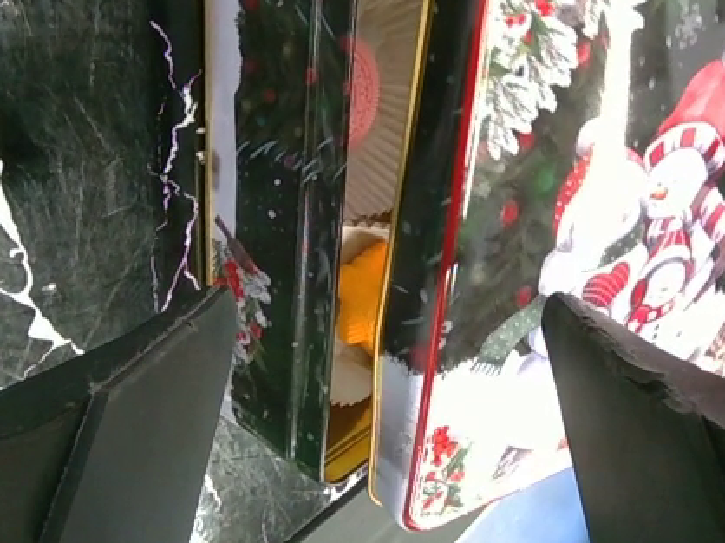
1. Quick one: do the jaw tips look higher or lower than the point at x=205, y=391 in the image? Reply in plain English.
In the image, the jaw tips appear higher than the point at x=205, y=391.
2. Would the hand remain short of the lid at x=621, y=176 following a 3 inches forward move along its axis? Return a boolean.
false
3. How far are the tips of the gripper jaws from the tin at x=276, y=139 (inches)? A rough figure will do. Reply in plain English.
About 2 inches straight-line.
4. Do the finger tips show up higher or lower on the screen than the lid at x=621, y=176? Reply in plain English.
The finger tips are lower in the picture.
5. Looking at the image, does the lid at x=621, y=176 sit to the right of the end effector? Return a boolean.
true
